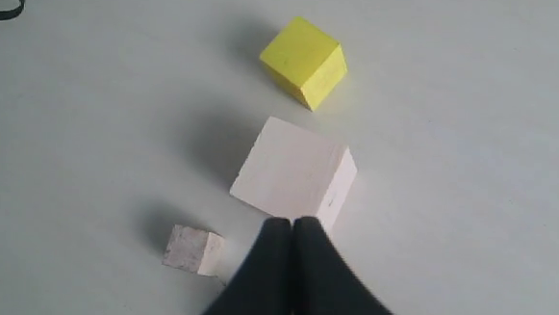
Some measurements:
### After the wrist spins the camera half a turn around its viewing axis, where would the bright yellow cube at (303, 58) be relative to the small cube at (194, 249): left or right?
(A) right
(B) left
B

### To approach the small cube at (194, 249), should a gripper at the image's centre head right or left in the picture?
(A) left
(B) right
A

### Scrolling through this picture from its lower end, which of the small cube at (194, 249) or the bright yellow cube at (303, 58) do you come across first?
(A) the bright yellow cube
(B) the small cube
B

